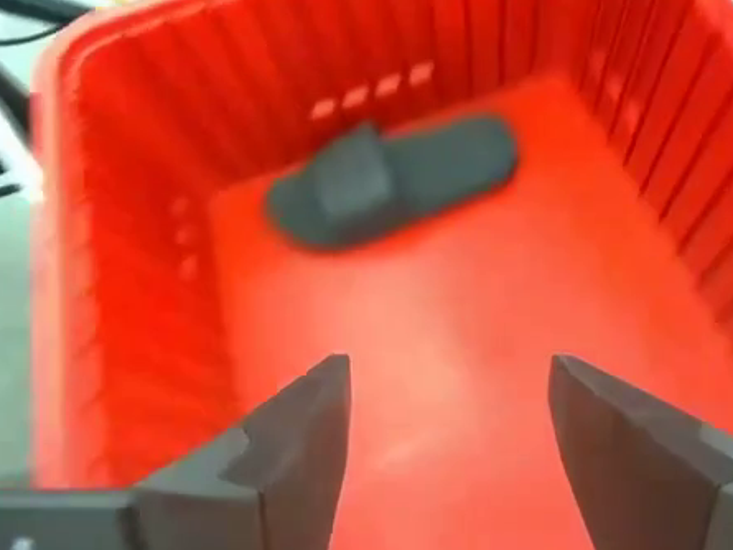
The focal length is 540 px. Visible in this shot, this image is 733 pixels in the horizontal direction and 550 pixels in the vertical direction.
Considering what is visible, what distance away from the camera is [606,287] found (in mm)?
431

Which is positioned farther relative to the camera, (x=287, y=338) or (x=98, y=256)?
(x=287, y=338)

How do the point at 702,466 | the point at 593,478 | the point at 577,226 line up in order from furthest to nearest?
the point at 577,226
the point at 593,478
the point at 702,466

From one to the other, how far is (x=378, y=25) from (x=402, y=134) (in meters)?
0.116

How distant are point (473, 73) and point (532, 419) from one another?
326mm

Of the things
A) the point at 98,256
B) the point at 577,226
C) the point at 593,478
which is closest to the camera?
the point at 593,478

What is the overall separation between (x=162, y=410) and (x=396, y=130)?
13.79 inches

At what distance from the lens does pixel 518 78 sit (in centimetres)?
52.6

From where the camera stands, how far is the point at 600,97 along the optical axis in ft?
1.564

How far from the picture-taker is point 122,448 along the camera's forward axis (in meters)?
0.277

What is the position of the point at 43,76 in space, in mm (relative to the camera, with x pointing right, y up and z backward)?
(-222, 137, -385)

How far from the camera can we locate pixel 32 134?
0.609 meters

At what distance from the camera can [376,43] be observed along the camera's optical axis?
0.462m

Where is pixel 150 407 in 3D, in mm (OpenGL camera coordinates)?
(-124, -77, -317)

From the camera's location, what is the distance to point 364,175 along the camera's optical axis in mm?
475

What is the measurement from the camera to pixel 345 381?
97 millimetres

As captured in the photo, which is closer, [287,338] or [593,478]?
[593,478]

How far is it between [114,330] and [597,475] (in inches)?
11.51

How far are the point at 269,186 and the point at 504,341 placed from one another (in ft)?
0.909

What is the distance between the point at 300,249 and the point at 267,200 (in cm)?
6.6

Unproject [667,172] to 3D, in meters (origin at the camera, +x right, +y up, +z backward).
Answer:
(0.246, 0.084, -0.417)

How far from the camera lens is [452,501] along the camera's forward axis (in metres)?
0.392
